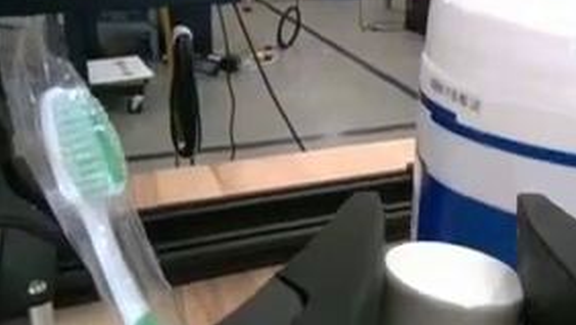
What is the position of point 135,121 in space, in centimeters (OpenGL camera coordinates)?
(-68.7, 19.6, -318.6)

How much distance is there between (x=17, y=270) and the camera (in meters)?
0.409

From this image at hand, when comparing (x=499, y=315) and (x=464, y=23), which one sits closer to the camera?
(x=499, y=315)

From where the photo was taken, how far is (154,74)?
343.1 cm

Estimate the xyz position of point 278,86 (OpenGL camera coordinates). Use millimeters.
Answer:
(-39, 421, -3683)

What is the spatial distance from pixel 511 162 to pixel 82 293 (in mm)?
317

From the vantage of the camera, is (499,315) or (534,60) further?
(534,60)

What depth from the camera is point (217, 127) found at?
10.273 ft

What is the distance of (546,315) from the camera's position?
8.3 centimetres

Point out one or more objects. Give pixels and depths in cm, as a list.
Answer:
- capped blue bottle (448, 321): 9.2 cm
- bagged green toothbrush (90, 178): 17.5 cm

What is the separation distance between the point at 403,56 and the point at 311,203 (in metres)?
3.952

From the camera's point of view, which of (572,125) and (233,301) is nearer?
(572,125)

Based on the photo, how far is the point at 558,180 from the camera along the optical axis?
155mm

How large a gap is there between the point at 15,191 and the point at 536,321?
14.94 inches

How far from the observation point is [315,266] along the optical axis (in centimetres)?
7.8

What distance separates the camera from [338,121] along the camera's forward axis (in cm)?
318.8

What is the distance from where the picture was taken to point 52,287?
0.396m
